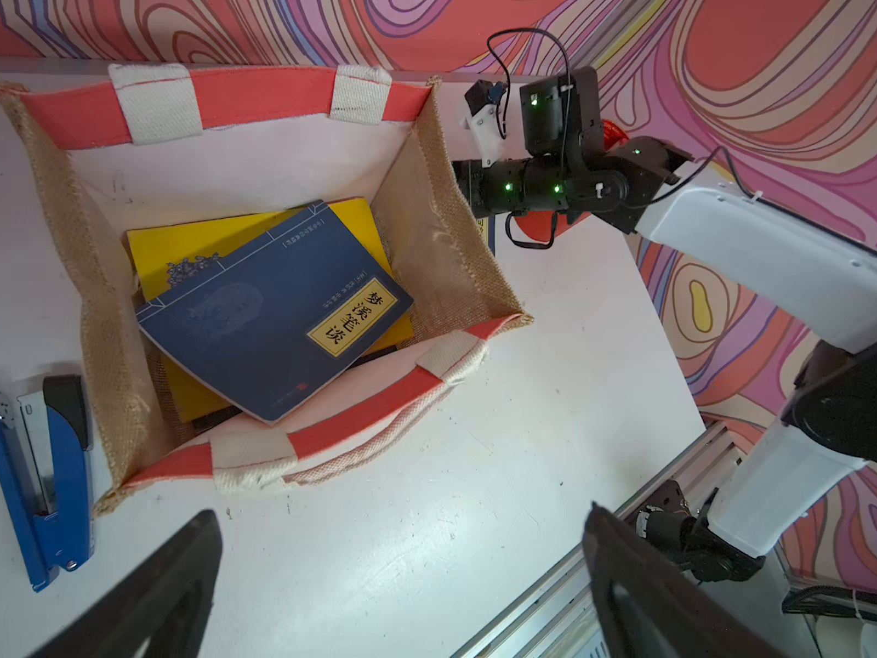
Query: To list the blue stapler at pixel (42, 472) after the navy book at pixel (268, 318) when naming things across the image from one edge to the other, which edge, left or right, do you begin at?
1) left
2) right
Result: 2
Query: Moving the yellow cover at pixel (188, 246) away from the photo's centre by pushing: which side is the pusher on, left or right?
1) right
2) left
Result: 1
Query: A hand reaching in from which edge of the photo is more likely to knock the yellow cover at pixel (188, 246), right or left?
1) left
2) right
Result: 1
Query: If a gradient fades the image to black at its bottom edge, which of the navy book at pixel (268, 318) or the blue stapler at pixel (42, 472) would be dimmed more?
1) the navy book
2) the blue stapler
Result: 2
Query: Looking at a see-through print of this image from the printed side, is the blue stapler at pixel (42, 472) to the left or right of the navy book at pixel (268, 318)?
1) right
2) left
Result: 2
